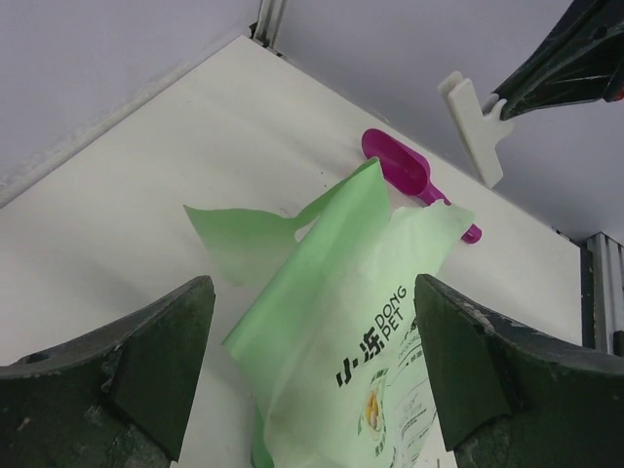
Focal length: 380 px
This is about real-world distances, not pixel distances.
Any idea how far the point at (45, 336) is from the point at (260, 20)? Roughly is fine. Answer: 59 centimeters
What's the depth to the point at (421, 141)? Roughly is fine. Answer: 74 centimeters
Does the point at (187, 230) lie beyond 80 centimeters of the camera? Write 1 for yes and 0 for no. Answer: 0
Identify the one closer to the camera: the point at (260, 20) or the point at (18, 47). Answer: the point at (18, 47)
the depth at the point at (45, 336)? Roughly is fine. Answer: 33 centimeters
